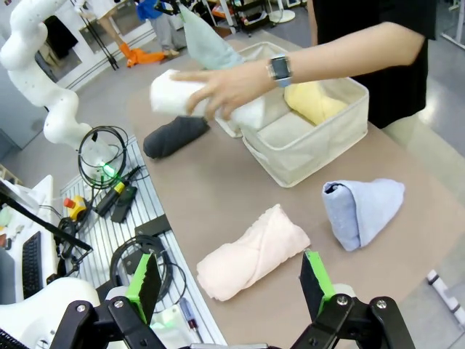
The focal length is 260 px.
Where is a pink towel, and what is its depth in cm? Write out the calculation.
Location: (273, 239)
Edge pixels: (205, 290), (293, 224)
Span in the image = sqrt((293 - 205)**2 + (290 - 224)**2) = 110 px
Physical span ~ 20.7 cm
Distance from the camera = focal length * physical span / span in the image = 260 * 20.7 / 110 = 48.9 cm
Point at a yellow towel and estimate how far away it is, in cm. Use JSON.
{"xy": [306, 97], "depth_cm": 64.5}
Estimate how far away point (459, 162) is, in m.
1.336
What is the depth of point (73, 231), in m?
0.904
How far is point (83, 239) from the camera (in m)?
0.917
